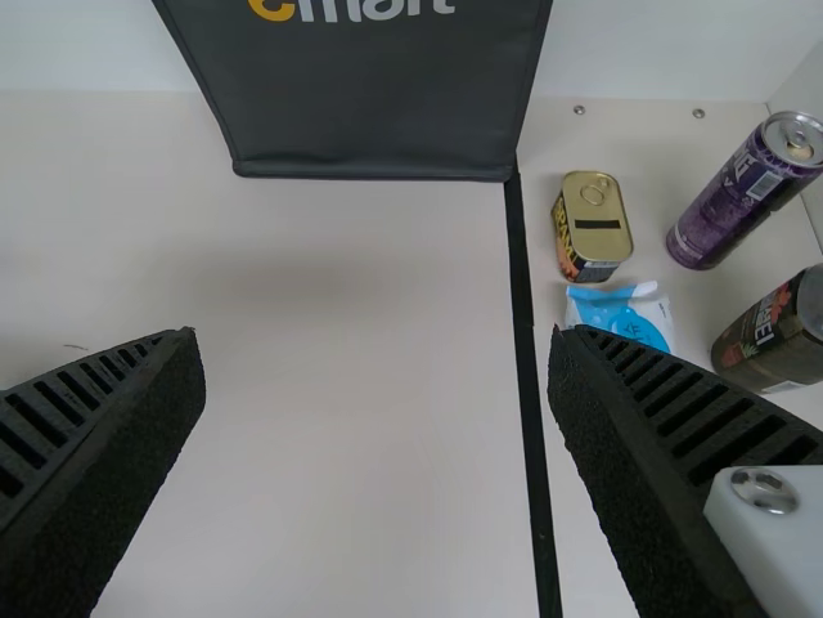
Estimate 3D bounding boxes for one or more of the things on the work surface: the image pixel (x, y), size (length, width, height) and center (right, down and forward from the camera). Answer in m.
gold rectangular tin can: [593, 234]; [0.104, 0.061, 0.049]; [0.168, -0.075, 0.489] m

